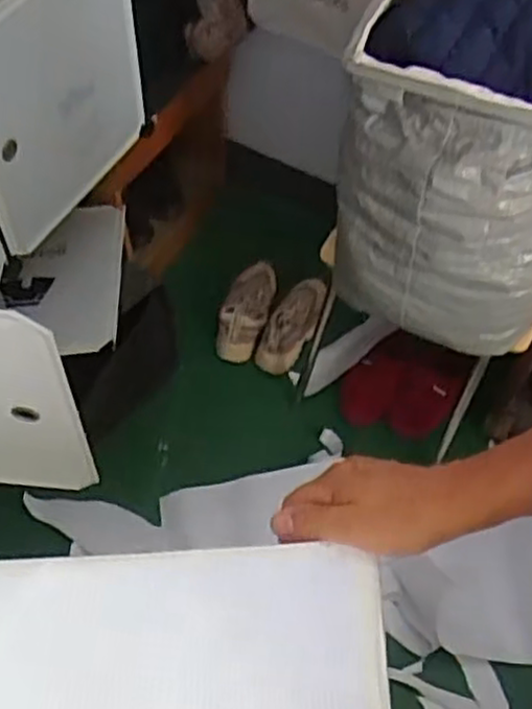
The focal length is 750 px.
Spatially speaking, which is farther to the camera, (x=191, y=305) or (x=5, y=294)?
(x=191, y=305)

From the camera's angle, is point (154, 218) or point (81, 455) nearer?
point (81, 455)

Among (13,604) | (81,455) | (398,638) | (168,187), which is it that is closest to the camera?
(13,604)

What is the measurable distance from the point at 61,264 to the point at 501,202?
2.944 feet

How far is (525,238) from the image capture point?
101.8 cm

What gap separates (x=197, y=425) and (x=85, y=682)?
45.72 inches

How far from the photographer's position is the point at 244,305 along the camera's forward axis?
1.674 m

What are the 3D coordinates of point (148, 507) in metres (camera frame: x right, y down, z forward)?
(-0.254, 0.336, 1.629)

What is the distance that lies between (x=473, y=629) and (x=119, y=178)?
4.222 feet

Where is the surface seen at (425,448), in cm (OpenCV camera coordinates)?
(34.8, 20.5, 159.5)

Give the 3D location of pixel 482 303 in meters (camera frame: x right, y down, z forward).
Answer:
(0.321, -0.075, 1.092)

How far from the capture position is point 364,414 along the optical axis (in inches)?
64.04

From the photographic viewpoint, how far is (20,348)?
69.7 cm

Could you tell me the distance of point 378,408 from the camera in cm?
162.8

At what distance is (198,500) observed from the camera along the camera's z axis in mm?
1484

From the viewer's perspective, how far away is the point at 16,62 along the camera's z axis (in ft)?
3.746

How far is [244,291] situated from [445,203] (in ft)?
2.707

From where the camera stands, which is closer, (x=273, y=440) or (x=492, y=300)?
(x=492, y=300)

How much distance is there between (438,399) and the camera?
1.612m

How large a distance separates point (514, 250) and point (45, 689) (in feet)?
2.740

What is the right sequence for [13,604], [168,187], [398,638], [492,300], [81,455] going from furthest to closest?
1. [168,187]
2. [398,638]
3. [492,300]
4. [81,455]
5. [13,604]

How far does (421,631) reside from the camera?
131.0 cm

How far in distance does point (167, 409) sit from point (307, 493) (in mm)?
1106
